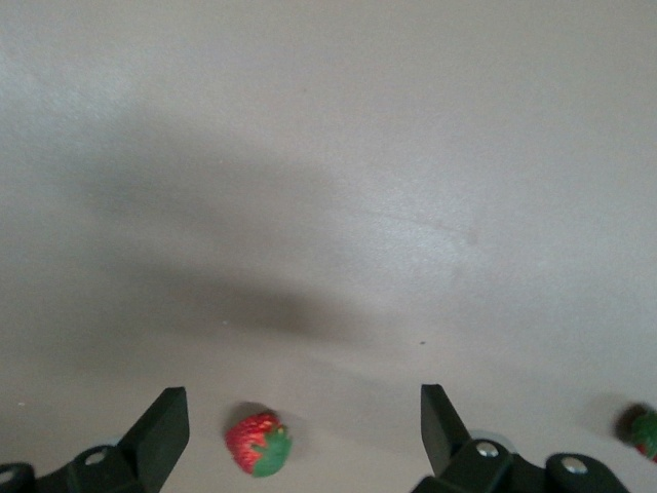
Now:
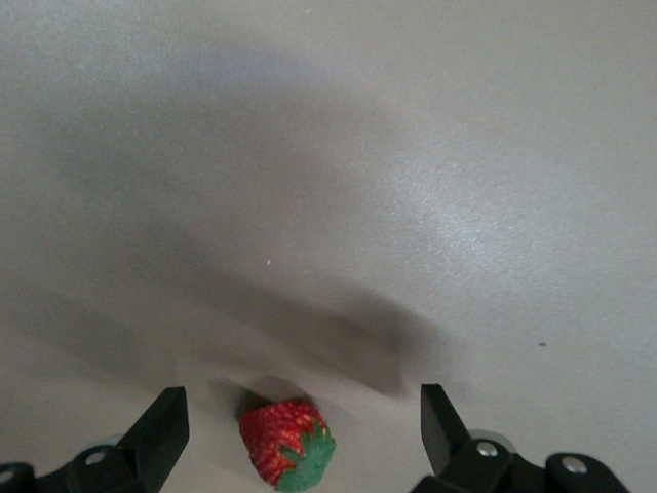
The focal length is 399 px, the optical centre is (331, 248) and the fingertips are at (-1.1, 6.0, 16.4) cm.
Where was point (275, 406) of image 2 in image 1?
[245, 420]
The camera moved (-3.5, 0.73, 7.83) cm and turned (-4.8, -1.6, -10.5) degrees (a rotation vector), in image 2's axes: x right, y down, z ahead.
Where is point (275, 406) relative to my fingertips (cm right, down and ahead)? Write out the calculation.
Match in image 1: (245, 420)
Lens distortion: small
Without the rotation = (245, 420) rotated by (4.8, 1.6, 10.5) degrees = (233, 364)
Disparity in x = 233 - 275 = -42 px
Pixels from centre = 233 - 331 = -98 px
Depth = (focal length * move right - pixels from centre * move ahead) / disparity = (399 * (-3.5) - (-98) * 7.83) / (-42) = (-1396.5 - (-767.34)) / (-42) = -629.16 / (-42) = 15.0 cm
Right of the camera = (x - centre x) * depth / focal length = (275 - 331) * 15.0 / 399 = -2.1 cm
Down from the camera = (y - centre y) * depth / focal length = (406 - 248) * 15.0 / 399 = 5.9 cm
From the fingertips = (right, down, depth) - fingertips = (-2.1, 5.9, 15.0) - (-1.1, 6.0, 16.4) = (-1.0, -0.1, -1.4) cm
Between the fingers? yes
